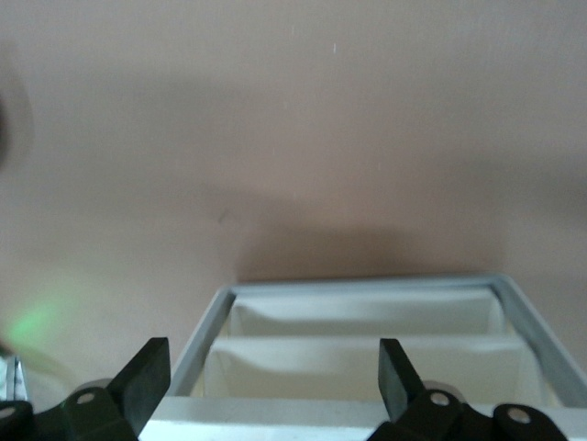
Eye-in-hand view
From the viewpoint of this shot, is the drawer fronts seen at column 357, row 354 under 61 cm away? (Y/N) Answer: Y
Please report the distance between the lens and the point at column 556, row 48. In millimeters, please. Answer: 254 mm
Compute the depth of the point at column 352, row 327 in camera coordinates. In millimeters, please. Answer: 355 mm
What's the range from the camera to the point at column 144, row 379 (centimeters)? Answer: 12.7 cm
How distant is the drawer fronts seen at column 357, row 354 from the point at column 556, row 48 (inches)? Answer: 10.7 in
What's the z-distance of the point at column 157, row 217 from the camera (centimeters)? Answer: 36.8 cm
